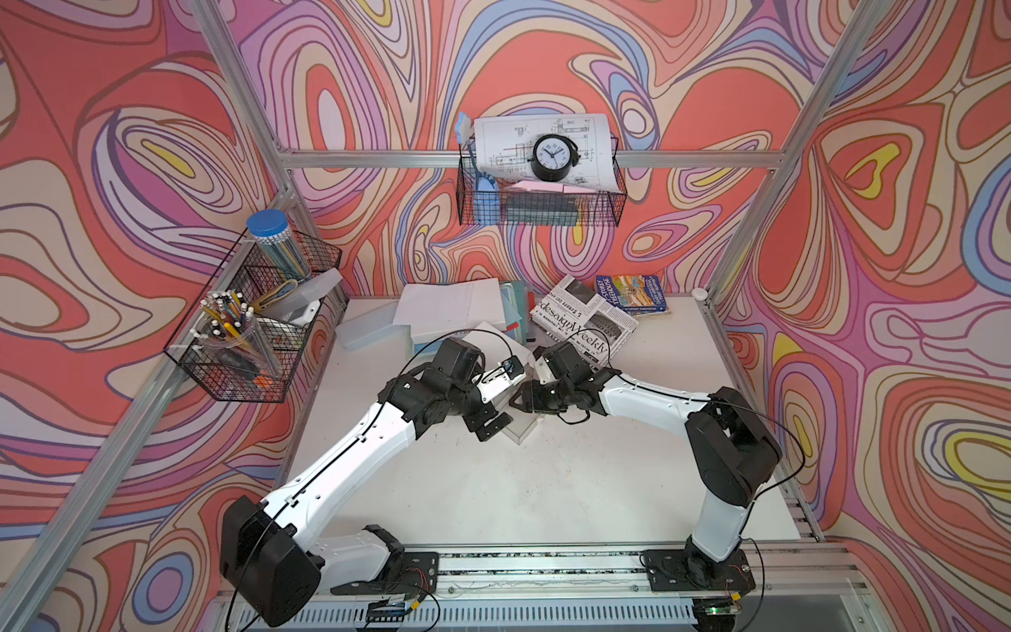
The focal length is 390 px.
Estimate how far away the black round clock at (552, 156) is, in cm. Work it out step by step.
Edges: (533, 147), (571, 166)
Actual size ≈ 9.0 cm
Size in pixels = √((571 - 533)² + (166 - 147)²) = 42 px
Distance from the camera = focal length · actual size / size in pixels = 390 · 9.0 / 42 = 83.6 cm
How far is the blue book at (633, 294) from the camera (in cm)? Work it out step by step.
Edges: (603, 295), (663, 293)
Actual size ≈ 18.2 cm
Size in pixels = √((663 - 603)² + (295 - 293)²) = 60 px
Distance from the camera = focal length · actual size / size in pixels = 390 · 18.2 / 60 = 118.3 cm
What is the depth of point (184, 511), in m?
0.663
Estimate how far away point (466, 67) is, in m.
0.798
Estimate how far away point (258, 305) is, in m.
0.732
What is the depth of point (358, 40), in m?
0.756
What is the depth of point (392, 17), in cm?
73.4
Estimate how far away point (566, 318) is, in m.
1.071
